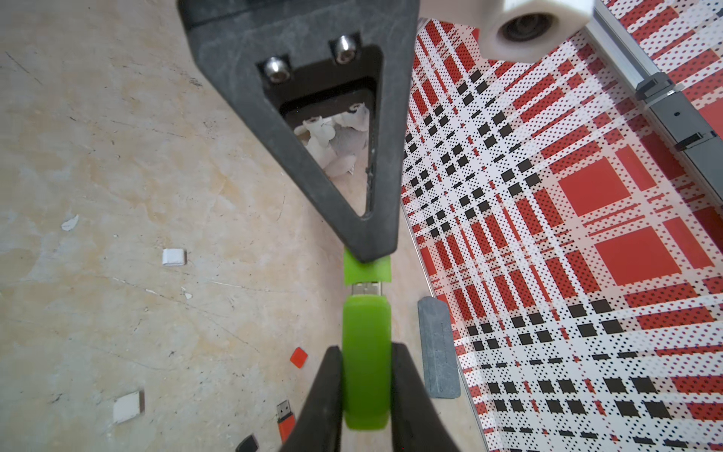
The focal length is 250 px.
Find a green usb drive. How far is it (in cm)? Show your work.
Position in the image: (367, 325)
Edges: (342, 340), (391, 340)
Size in the image = 391 − 342 = 49 px
True size ≈ 1.7 cm
Depth = focal length × true size ÷ size in the image = 250 × 1.7 ÷ 49 = 8.7 cm
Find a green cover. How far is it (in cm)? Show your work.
Position in the image: (368, 270)
Edges: (344, 267), (390, 267)
Size in the image = 390 − 344 = 46 px
True size ≈ 1.8 cm
Depth = focal length × true size ÷ size in the image = 250 × 1.8 ÷ 46 = 9.8 cm
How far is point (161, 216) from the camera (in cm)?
29.1
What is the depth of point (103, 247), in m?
0.247
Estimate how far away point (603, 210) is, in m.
0.411
